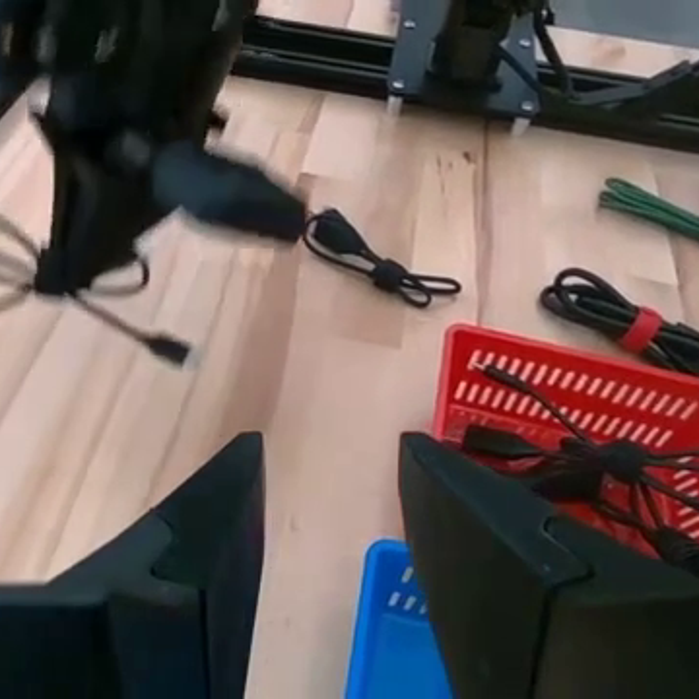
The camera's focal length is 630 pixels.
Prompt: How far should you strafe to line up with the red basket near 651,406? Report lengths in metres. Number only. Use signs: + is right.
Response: 0.181

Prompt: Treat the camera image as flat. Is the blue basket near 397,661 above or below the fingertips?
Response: below

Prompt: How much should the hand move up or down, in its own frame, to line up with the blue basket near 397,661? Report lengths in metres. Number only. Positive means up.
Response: -0.169

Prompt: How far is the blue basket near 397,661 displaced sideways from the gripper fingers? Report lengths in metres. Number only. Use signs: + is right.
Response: 0.042

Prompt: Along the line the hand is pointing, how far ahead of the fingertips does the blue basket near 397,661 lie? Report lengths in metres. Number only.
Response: 0.121

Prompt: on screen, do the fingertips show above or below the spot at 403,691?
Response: above

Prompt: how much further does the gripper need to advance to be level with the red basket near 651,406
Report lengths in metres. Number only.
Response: 0.198

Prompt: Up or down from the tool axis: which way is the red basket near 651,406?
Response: down

